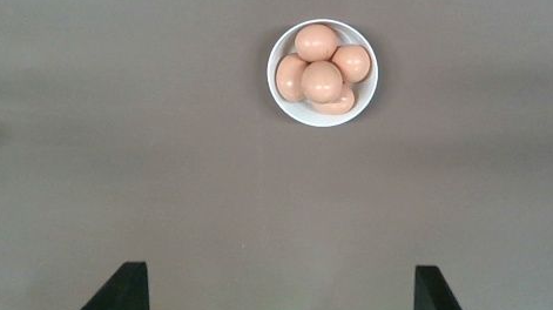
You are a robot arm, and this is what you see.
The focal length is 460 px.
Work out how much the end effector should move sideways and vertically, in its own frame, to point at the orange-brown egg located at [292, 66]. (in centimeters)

1.0 left / 6.8 up

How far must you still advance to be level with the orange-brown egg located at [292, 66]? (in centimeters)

33.9

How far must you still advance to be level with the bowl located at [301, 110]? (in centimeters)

35.3

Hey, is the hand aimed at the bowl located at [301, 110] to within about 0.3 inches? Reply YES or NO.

NO

